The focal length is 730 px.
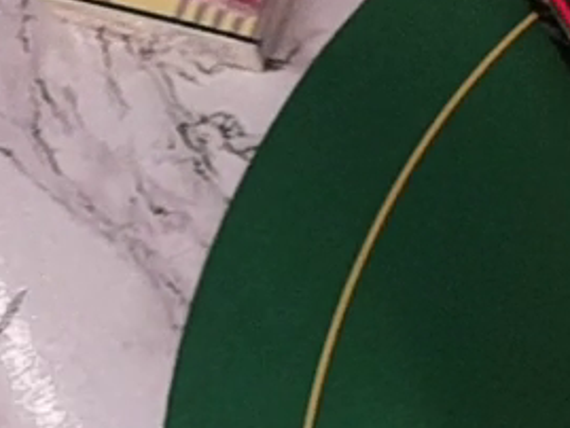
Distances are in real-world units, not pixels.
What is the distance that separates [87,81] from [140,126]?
0.02 metres

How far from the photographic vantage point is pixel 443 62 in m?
0.19

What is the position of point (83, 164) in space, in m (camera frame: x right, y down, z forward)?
(-0.056, -0.014, 0.199)

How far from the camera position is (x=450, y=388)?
0.18m

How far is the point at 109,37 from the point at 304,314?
96mm

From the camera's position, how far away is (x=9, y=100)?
7.99 inches

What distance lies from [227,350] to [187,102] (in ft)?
0.22

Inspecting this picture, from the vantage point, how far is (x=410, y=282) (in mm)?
186

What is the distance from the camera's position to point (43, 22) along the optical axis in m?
0.20

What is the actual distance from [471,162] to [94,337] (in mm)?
112

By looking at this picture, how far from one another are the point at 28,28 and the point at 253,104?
0.241 ft

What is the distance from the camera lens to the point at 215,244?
0.19 m

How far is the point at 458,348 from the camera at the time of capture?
0.18m

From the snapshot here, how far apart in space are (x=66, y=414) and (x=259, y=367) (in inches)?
2.22

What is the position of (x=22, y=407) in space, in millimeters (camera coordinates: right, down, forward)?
(-75, 53, 192)

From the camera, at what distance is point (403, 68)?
19.2cm

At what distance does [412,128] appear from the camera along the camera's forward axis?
190mm

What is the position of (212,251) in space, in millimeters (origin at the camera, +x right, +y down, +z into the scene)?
(-19, 10, 191)
